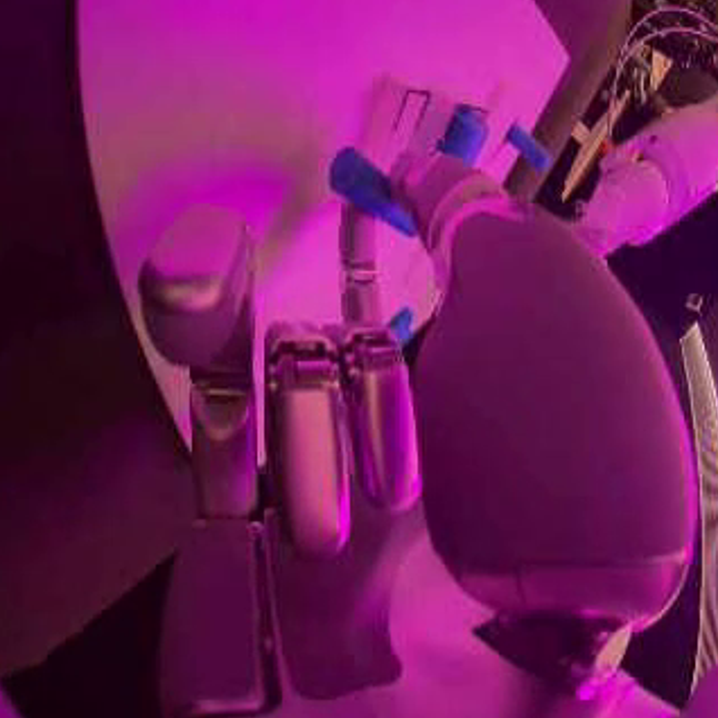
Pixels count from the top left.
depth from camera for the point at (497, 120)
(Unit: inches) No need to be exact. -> 8 in
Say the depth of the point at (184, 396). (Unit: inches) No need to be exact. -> 6 in
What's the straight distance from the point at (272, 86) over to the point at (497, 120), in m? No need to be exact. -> 0.20 m
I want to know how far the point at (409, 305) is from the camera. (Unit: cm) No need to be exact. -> 36 cm
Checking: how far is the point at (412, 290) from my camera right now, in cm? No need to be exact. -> 33 cm
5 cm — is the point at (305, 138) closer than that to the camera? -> no
